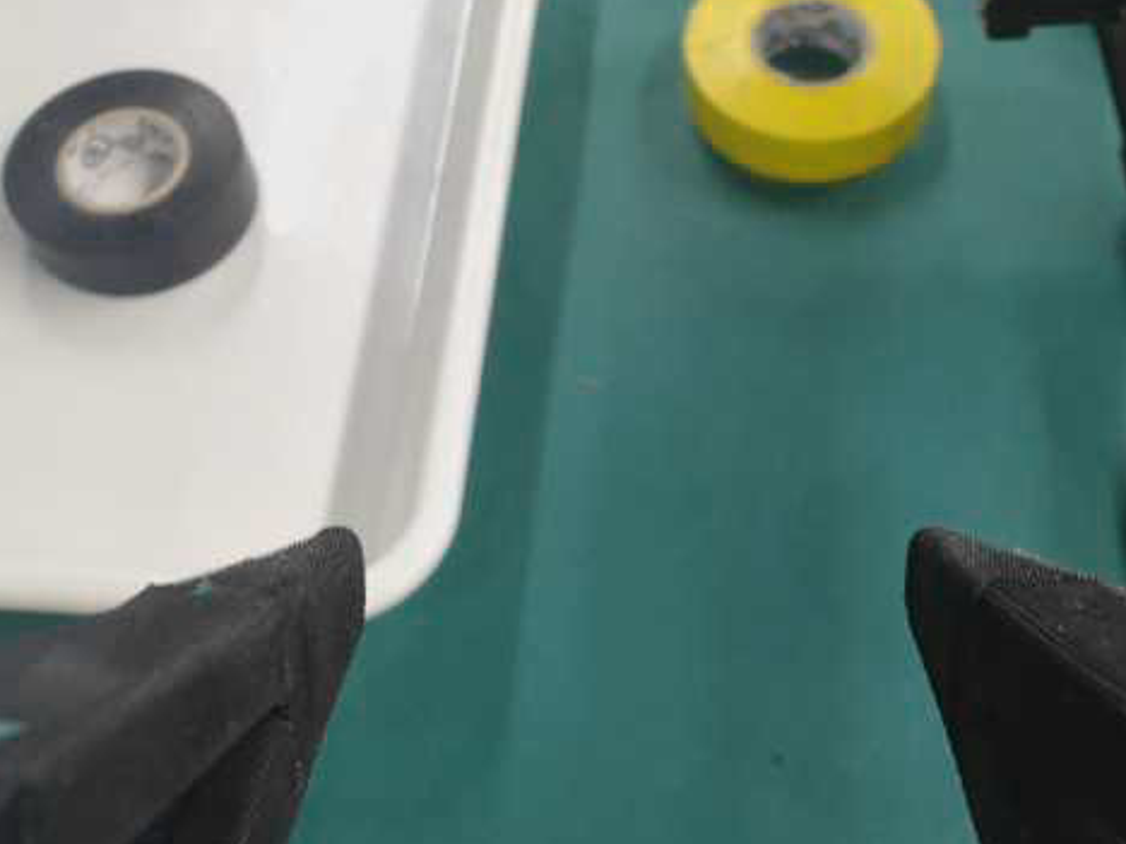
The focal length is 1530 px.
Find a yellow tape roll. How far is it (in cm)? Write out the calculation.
Position in the image: (809, 46)
Edge pixels: (686, 66), (939, 66)
Size in pixels = 939 - 686 = 253 px
Physical size: about 7.3 cm
Distance = focal length * physical size / size in pixels = 1530 * 7.3 / 253 = 44.1 cm
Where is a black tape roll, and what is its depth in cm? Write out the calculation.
Position in the image: (131, 179)
Edge pixels: (28, 234), (237, 130)
Size in pixels = sqrt((237 - 28)^2 + (234 - 130)^2) = 233 px
Physical size: about 6.4 cm
Distance = focal length * physical size / size in pixels = 1530 * 6.4 / 233 = 42.0 cm
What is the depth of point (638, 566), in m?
0.392
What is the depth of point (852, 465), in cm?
40.4
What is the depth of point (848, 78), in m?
0.442
